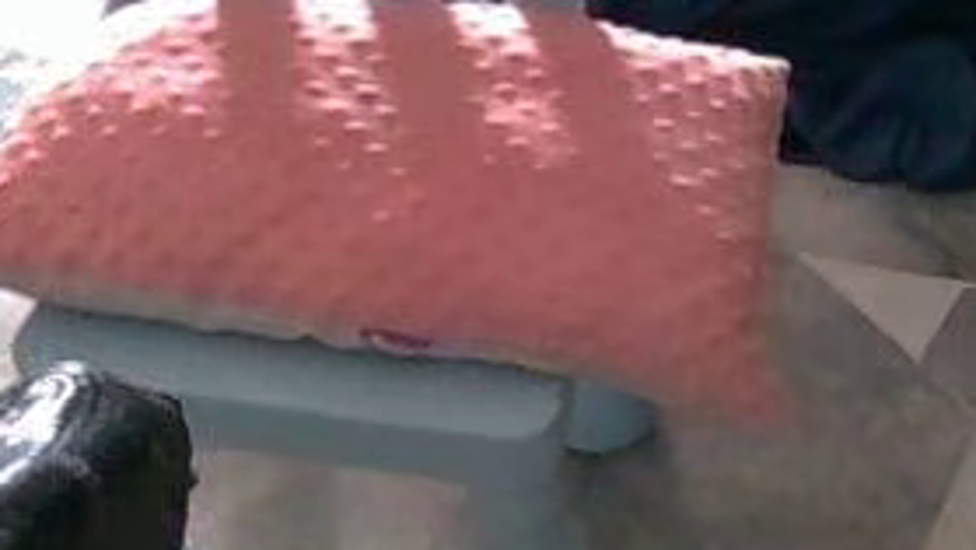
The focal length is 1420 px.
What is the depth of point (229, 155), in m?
0.694
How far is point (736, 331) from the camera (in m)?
0.670
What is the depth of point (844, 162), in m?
1.232
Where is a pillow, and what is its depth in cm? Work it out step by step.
Position in the image: (494, 183)
Opposite edges: (29, 110), (767, 234)
Size in the image = √((767 - 29)² + (234 - 110)²) = 748 px
Real size ≈ 38.1 cm
Depth = focal length · real size / size in the image = 1420 · 38.1 / 748 = 72.3 cm
